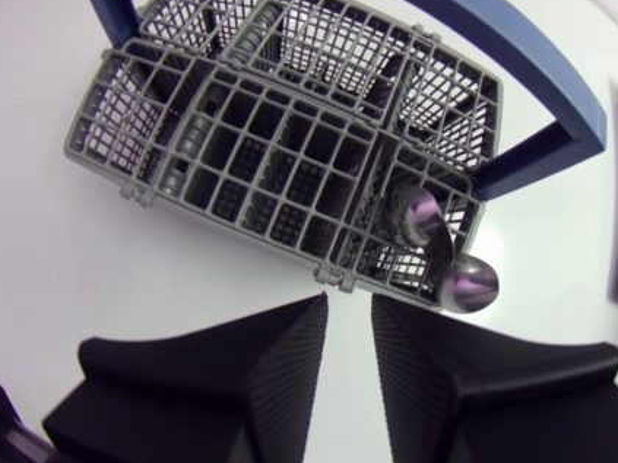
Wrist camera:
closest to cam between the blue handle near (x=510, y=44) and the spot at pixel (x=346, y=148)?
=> Going with the blue handle near (x=510, y=44).
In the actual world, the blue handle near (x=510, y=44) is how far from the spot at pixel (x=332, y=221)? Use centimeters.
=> Straight line: 10.5 centimeters.
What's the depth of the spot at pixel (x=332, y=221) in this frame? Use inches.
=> Around 5.9 inches.
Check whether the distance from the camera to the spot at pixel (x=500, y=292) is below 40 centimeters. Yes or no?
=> yes
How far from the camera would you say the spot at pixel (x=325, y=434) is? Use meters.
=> About 0.258 meters from the camera.
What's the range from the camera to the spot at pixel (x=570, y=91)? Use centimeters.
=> Estimated at 6.4 centimeters.
